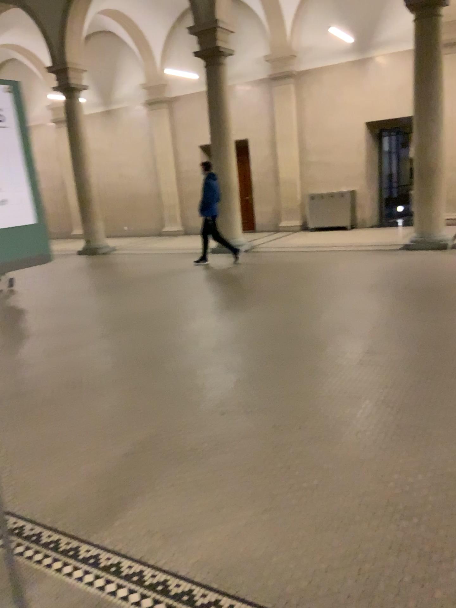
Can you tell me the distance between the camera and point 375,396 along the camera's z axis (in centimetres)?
352

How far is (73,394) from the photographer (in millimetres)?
4043

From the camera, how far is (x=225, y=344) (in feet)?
15.9

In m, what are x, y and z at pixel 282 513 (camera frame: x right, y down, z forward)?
(0.26, 1.02, 2.40)

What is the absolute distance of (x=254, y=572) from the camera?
205cm

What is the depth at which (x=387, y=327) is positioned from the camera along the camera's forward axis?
489cm

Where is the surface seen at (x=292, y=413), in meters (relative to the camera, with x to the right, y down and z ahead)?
(0.44, 0.77, 3.39)

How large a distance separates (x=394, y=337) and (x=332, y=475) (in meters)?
2.26

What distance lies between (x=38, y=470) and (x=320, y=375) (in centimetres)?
213

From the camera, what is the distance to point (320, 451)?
9.51ft

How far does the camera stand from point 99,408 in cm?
374

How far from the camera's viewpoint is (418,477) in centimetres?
257

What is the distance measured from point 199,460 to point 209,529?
601 millimetres

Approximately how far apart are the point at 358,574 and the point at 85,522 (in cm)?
129

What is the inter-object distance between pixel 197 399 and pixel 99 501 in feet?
4.13

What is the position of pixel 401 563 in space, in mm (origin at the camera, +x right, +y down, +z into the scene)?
(702, 1069, 2045)

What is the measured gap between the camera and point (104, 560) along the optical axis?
86.7 inches
